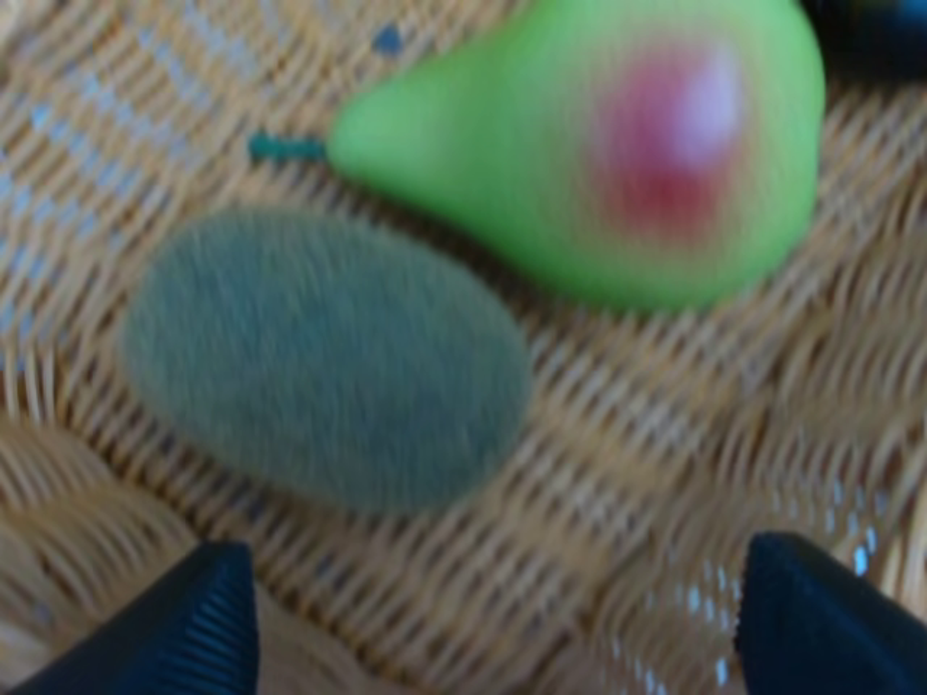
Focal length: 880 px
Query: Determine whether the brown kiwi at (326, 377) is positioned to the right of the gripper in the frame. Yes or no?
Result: no
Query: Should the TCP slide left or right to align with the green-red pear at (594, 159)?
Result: Easy: right.
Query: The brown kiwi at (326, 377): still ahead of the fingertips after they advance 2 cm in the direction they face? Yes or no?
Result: yes
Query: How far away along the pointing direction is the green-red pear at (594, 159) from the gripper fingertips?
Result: I'd say 5.0 cm.
